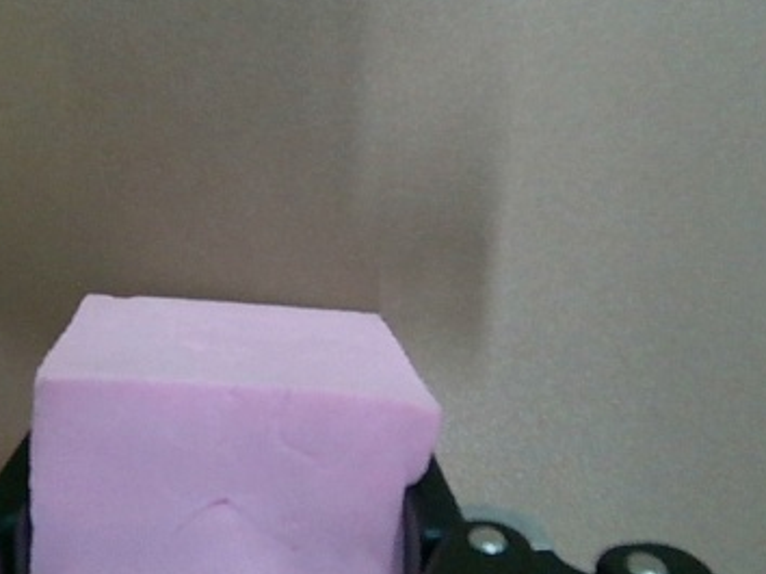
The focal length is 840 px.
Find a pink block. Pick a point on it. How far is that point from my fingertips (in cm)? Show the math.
Where the fingertips would meet: pixel (231, 485), depth ≈ 16.4 cm
Pink block: pixel (226, 449), depth ≈ 12.3 cm
Ahead = object depth - fingertip depth = 12.3 - 16.4 = -4.1 cm
Right of the fingertips ≈ 0.2 cm
Down from the fingertips ≈ -2.1 cm
Straight-line distance = √(ahead² + right² + down²) = √((-4.1)² + 0.2² + (-2.1)²) = 4.6 cm
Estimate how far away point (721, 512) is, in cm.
18.2
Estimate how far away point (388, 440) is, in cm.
12.5
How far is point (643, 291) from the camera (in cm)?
18.1
